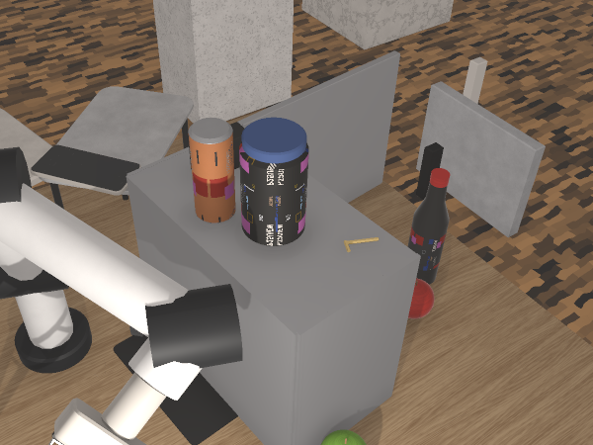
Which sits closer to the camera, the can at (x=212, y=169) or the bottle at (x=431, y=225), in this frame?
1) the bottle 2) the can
2
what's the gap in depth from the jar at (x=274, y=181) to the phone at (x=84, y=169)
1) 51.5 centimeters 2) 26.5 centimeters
2
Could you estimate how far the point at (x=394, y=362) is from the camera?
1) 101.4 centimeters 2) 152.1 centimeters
1
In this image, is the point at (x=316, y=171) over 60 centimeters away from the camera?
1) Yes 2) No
1
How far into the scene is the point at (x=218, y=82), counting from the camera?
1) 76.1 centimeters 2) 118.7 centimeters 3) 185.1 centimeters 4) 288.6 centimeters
4
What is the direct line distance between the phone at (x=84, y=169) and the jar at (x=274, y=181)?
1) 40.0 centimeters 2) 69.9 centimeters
1
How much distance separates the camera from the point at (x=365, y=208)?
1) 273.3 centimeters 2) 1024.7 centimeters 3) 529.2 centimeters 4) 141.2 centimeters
4
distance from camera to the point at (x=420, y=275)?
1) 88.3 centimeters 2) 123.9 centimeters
2
